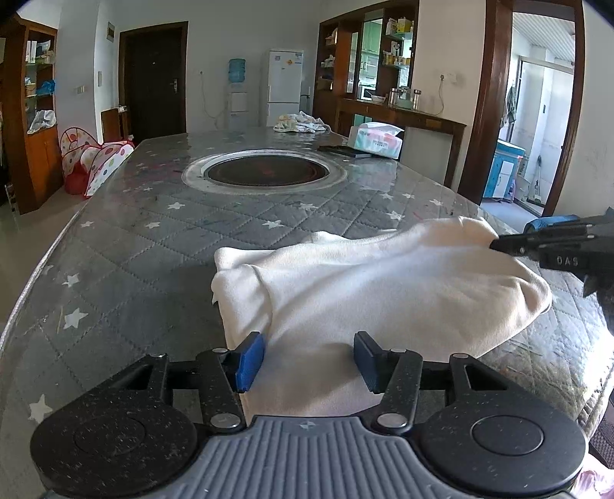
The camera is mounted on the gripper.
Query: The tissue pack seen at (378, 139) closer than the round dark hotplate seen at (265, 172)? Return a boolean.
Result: false
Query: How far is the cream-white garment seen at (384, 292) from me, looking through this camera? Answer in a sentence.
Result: It's 194 mm away.
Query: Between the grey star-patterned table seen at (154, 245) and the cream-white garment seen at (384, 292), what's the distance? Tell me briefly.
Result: Estimated: 236 mm.
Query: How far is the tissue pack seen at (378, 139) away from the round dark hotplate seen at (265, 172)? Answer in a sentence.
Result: The distance is about 315 mm.
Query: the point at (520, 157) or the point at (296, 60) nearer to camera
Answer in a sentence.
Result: That's the point at (520, 157).
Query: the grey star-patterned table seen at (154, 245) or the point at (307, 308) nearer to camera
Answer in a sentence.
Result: It looks like the point at (307, 308) is nearer.
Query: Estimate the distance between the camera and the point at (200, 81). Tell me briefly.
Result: Maybe 3333 mm.
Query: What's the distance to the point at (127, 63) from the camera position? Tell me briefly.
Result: 2738 mm, roughly.
